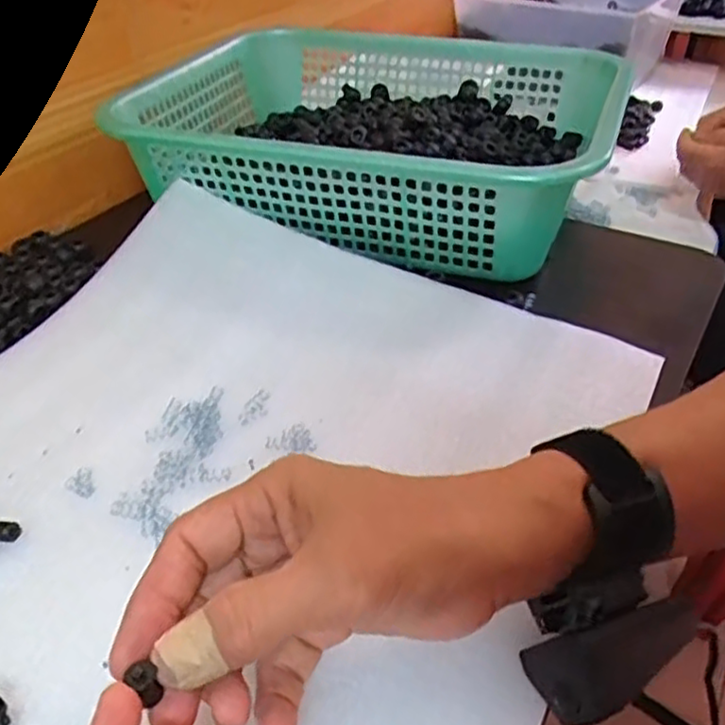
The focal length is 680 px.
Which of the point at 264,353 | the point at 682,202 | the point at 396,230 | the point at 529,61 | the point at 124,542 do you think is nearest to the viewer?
the point at 124,542

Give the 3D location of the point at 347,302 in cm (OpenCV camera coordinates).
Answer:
(-1.0, -4.1, 46.3)

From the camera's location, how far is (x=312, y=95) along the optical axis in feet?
2.45

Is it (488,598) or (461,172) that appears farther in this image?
(461,172)

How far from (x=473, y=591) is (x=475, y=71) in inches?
22.92

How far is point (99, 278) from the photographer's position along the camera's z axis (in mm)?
491

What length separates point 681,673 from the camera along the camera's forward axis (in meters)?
1.01

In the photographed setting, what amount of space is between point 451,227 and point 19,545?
326 mm

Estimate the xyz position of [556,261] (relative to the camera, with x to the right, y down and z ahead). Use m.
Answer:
(0.155, -0.080, 0.544)

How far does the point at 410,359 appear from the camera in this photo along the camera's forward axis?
0.42m

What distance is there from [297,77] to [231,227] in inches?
12.03

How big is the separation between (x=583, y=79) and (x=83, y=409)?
530mm

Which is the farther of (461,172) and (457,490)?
(461,172)

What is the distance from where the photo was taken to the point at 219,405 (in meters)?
0.39

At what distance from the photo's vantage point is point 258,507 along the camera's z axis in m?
0.23

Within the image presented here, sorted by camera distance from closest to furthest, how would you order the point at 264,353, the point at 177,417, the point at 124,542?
1. the point at 124,542
2. the point at 177,417
3. the point at 264,353

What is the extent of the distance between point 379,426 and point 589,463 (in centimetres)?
15.1

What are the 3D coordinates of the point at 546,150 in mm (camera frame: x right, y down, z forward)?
(170, -197, 631)

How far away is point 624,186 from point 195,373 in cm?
66.4

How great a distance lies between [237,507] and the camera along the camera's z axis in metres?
0.23

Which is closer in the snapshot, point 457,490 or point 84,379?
point 457,490

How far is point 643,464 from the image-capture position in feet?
0.83

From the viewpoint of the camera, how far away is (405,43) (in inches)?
27.33
